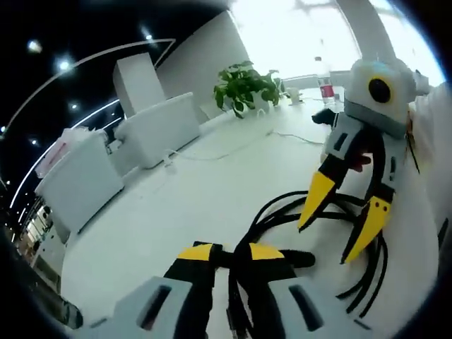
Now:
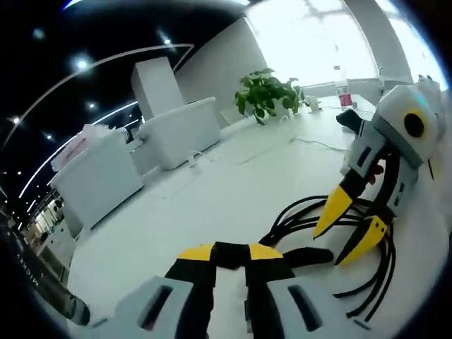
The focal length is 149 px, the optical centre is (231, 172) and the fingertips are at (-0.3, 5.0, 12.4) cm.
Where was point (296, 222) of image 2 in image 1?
[276, 220]
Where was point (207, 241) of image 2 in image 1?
[187, 240]
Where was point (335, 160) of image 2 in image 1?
[312, 154]
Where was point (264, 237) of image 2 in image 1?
[244, 237]
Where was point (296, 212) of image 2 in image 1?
[277, 210]
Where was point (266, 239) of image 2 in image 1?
[246, 239]
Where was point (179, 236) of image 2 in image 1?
[156, 236]
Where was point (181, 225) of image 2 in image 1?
[157, 226]
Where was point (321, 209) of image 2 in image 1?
[302, 206]
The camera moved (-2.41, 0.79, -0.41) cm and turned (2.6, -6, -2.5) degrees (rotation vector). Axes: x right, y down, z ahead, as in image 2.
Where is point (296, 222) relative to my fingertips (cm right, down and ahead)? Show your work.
In image 1: (276, 220)
Lens distortion: too large to triangulate
Estimated depth ≈ 16.6 cm
Right of the camera ≈ 8.1 cm
Down from the camera ≈ 6.2 cm
From the fingertips = (right, down, depth) − fingertips = (8.1, 6.2, 16.6) − (-0.3, 5.0, 12.4) = (8.4, 1.2, 4.2) cm
Between the fingers? no
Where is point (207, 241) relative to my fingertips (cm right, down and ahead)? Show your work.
In image 1: (187, 240)
Lens distortion: too large to triangulate
Estimated depth ≈ 19.8 cm
Right of the camera ≈ -3.4 cm
Down from the camera ≈ 10.0 cm
From the fingertips = (right, down, depth) − fingertips = (-3.4, 10.0, 19.8) − (-0.3, 5.0, 12.4) = (-3.1, 5.0, 7.4) cm
Between the fingers? no
